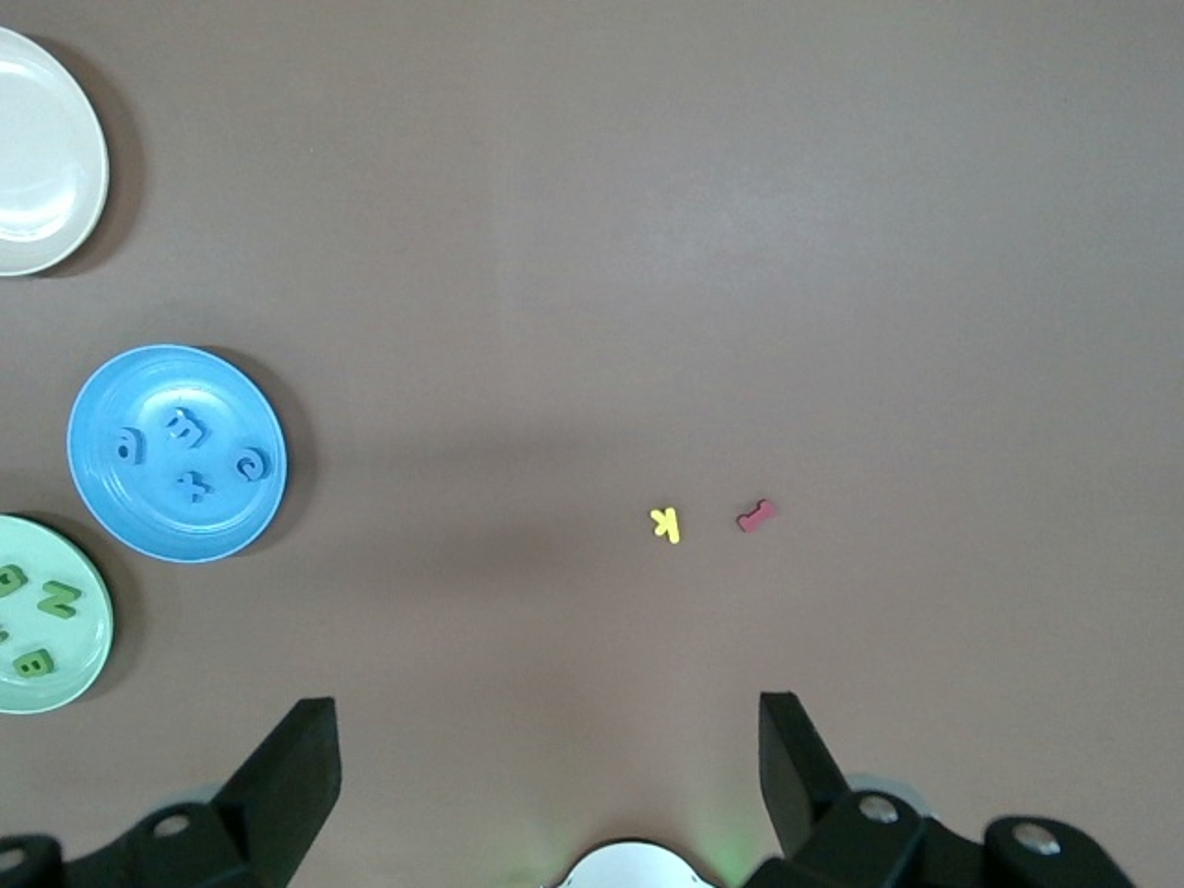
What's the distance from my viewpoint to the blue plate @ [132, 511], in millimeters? Roughly 654 millimeters.
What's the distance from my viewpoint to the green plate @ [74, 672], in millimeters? Roughly 686 millimeters.
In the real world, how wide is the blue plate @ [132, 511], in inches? My estimate is 7.9 inches.
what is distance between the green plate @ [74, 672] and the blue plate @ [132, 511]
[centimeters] About 17.9 centimeters, straight-line.
